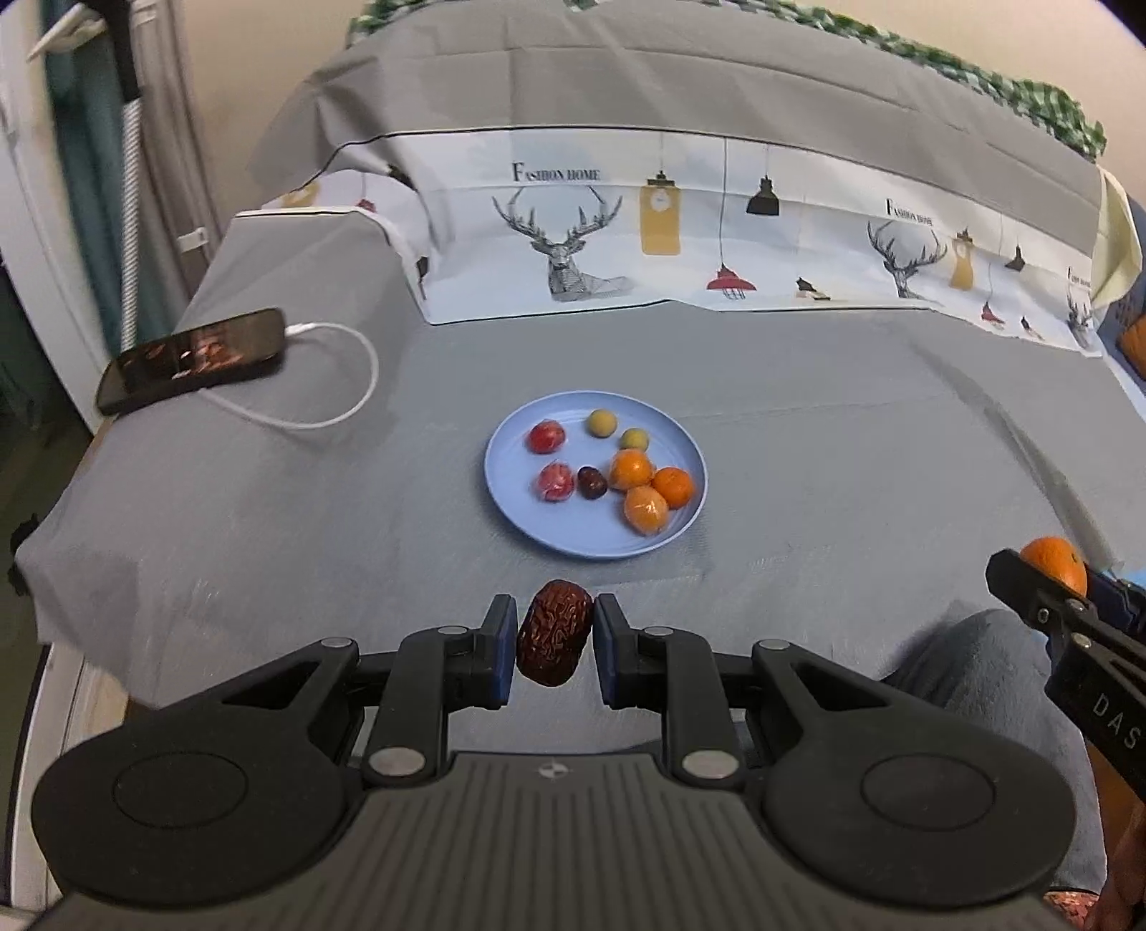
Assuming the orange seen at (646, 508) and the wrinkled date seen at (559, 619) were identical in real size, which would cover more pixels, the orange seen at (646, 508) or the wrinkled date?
the wrinkled date

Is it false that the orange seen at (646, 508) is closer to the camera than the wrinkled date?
yes

